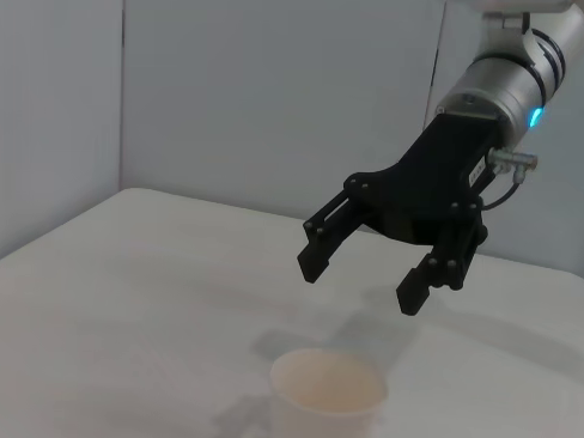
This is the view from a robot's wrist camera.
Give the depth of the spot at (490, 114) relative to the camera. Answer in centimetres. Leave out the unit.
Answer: 48.9
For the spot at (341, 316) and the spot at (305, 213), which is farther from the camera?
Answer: spot at (305, 213)
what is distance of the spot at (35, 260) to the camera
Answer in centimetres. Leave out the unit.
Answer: 73.8
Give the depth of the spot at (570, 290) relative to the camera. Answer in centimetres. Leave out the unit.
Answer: 86.3
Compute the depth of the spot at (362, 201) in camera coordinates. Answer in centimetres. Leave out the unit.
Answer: 46.6
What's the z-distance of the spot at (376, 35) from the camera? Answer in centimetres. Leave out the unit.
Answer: 87.8
